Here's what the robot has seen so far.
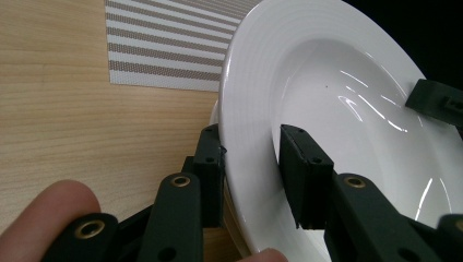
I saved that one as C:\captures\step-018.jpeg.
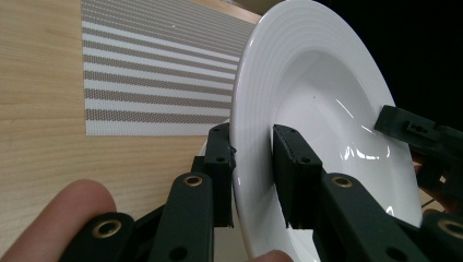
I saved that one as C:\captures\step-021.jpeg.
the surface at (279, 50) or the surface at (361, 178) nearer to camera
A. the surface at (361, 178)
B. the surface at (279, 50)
B
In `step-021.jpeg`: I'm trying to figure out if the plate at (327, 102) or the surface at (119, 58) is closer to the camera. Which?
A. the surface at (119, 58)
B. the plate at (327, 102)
B
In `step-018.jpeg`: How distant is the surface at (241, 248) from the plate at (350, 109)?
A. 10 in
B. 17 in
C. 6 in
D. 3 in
C
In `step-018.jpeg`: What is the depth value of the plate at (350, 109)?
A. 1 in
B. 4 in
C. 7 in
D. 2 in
C
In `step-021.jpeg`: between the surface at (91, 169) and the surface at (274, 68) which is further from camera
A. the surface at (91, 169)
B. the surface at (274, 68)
A
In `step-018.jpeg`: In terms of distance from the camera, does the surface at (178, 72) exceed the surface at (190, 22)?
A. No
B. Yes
A
